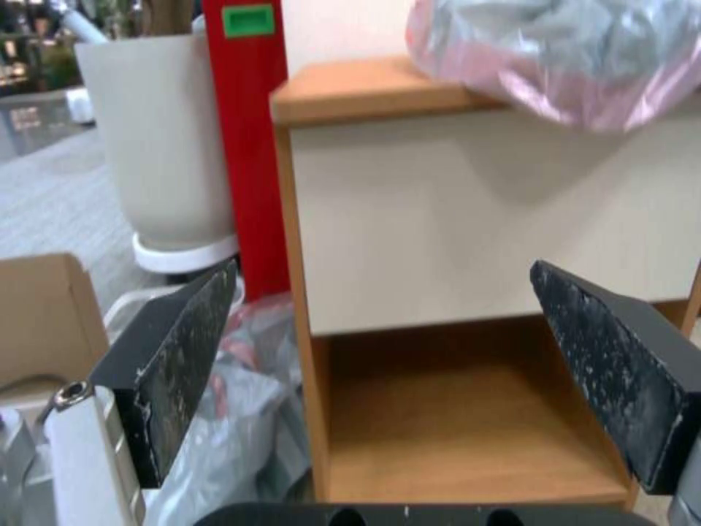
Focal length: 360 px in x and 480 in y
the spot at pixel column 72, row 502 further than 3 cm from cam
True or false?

True.

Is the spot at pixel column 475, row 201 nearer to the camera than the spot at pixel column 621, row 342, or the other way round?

The spot at pixel column 621, row 342.

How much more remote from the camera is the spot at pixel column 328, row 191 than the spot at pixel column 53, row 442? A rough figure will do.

Approximately 23 cm.

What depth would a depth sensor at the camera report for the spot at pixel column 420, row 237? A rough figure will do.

Approximately 31 cm.

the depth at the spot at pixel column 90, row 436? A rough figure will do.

Approximately 6 cm.

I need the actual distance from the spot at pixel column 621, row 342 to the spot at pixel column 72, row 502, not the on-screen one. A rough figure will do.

Approximately 11 cm.

